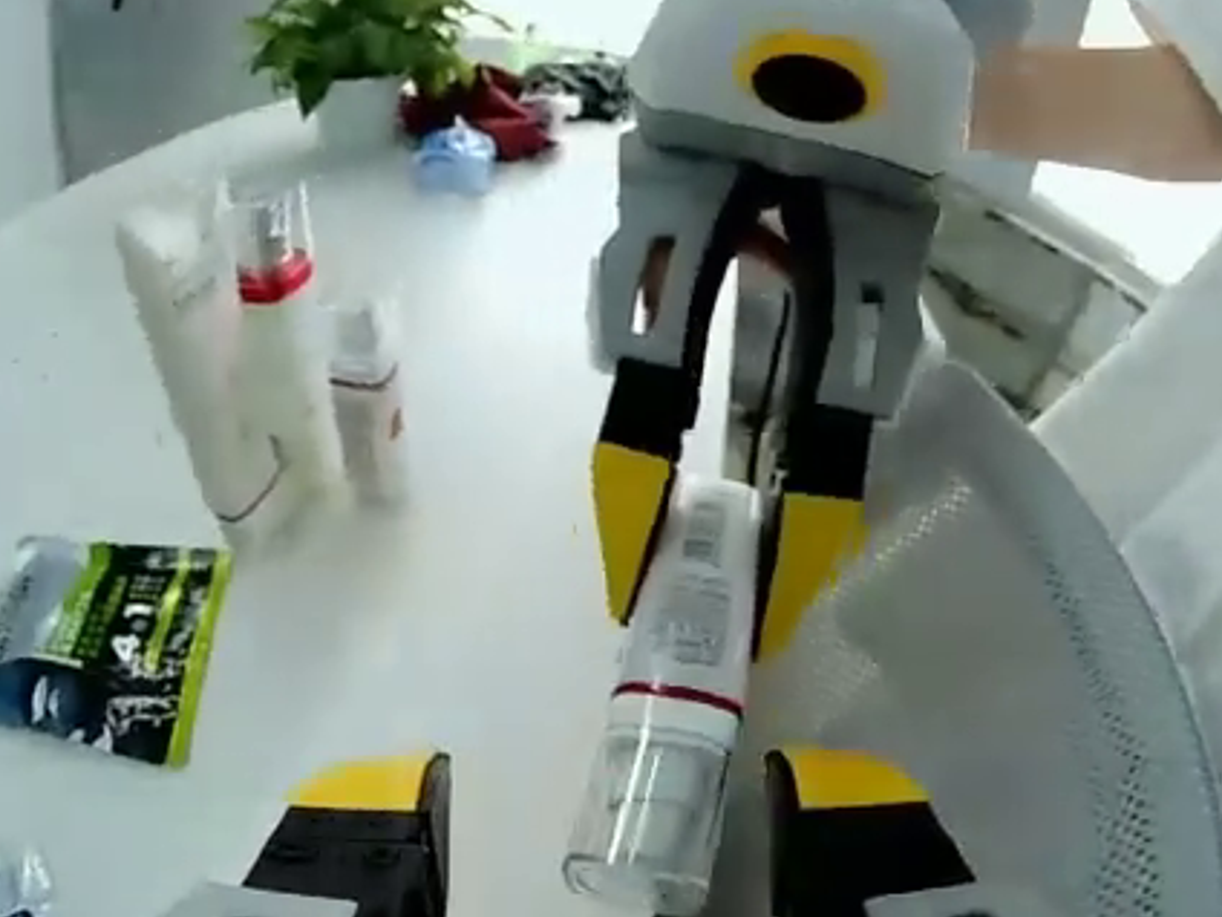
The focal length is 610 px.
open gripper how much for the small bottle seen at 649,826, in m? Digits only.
0.027
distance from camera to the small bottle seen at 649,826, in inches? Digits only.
3.9
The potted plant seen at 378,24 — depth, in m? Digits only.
0.609
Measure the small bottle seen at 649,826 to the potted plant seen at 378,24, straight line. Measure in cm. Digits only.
92.1
